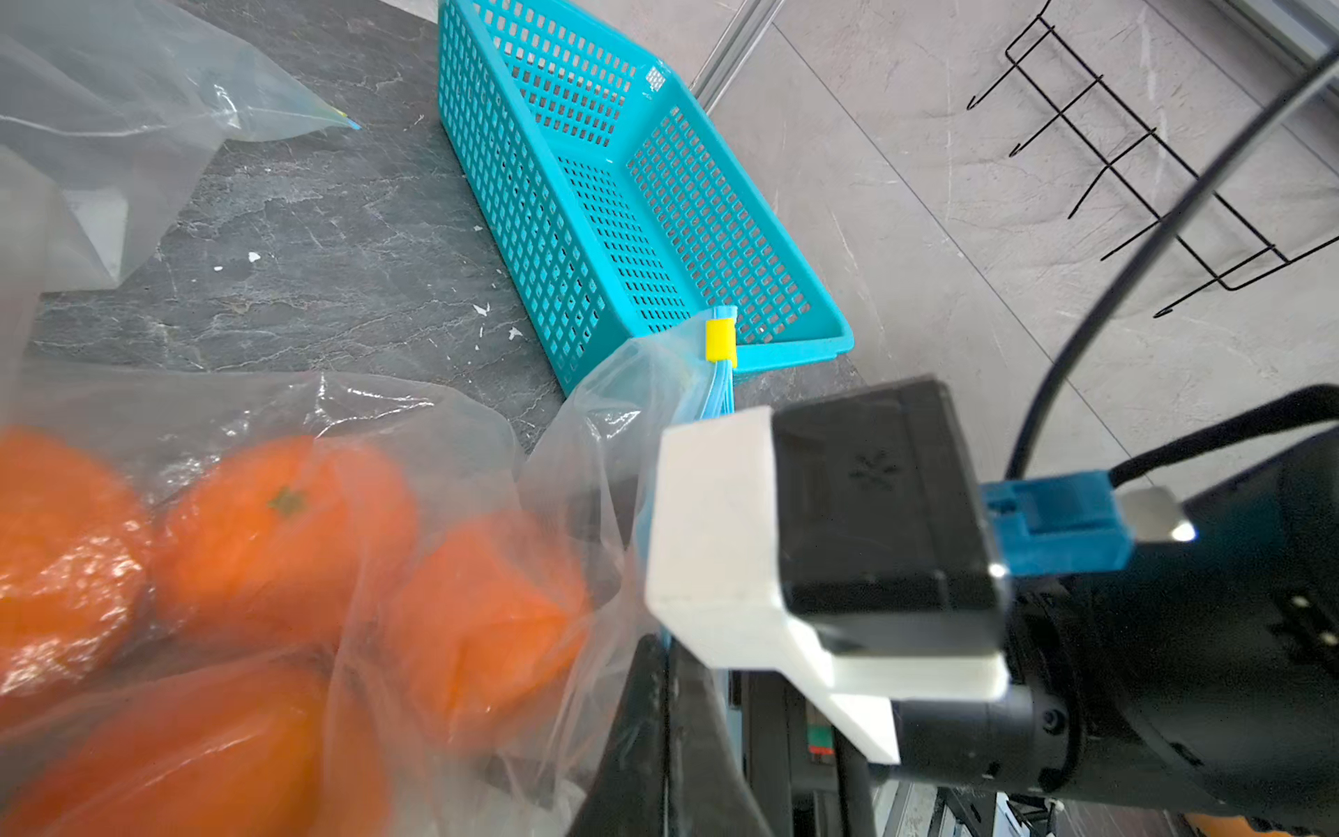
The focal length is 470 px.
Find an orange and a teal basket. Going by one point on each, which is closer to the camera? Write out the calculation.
Orange: pixel (304, 510), depth ~ 16.3 cm
Teal basket: pixel (639, 234), depth ~ 48.0 cm
Comparison: 16.3 < 48.0
Answer: orange
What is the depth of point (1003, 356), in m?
0.602
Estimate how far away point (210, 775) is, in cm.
11.4
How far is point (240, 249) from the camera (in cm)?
23.2
